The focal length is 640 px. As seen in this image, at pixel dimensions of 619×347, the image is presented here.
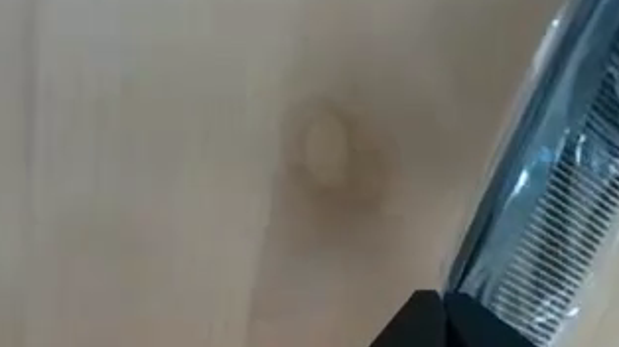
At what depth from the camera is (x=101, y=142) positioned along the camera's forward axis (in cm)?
13.1

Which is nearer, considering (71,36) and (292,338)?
(71,36)

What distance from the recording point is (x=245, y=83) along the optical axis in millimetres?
131

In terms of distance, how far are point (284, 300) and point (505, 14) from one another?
0.263 feet

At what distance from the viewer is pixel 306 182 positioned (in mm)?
139

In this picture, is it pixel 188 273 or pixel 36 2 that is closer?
pixel 36 2

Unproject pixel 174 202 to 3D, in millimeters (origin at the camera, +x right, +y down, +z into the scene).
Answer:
(-28, 6, 137)

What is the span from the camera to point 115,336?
146mm

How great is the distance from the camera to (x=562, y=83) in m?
0.14

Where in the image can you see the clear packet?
(610, 142)

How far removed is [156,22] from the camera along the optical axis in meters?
0.12

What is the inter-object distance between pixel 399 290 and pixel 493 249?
0.03 meters

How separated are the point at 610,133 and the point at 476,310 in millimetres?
69

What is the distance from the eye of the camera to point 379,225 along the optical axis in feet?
0.47

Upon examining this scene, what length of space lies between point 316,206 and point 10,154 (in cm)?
6.1

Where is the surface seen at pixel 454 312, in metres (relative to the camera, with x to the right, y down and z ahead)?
(0.022, 0.021, 0.093)

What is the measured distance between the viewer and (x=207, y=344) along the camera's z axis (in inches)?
5.88
